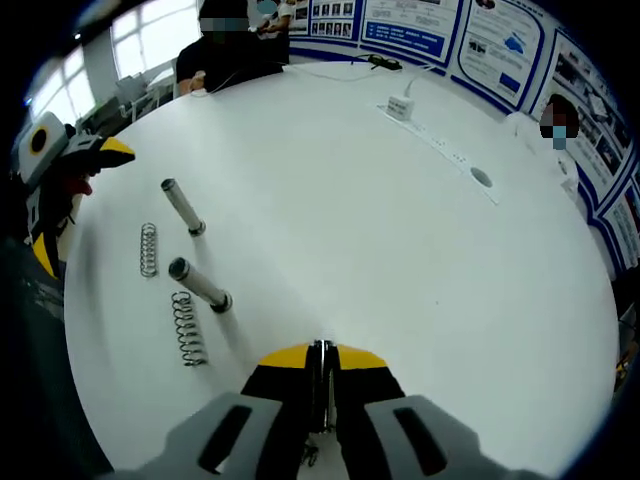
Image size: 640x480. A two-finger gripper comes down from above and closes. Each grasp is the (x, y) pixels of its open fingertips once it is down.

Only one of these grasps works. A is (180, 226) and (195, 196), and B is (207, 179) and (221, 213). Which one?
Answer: A

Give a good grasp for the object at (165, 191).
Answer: [[183, 188], [183, 236]]

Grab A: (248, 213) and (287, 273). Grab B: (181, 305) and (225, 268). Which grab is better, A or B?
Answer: B

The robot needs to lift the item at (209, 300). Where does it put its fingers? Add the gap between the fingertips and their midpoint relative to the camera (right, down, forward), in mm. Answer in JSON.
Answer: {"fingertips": [[196, 262], [220, 316]], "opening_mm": 40, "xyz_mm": [-68, 24, 107]}

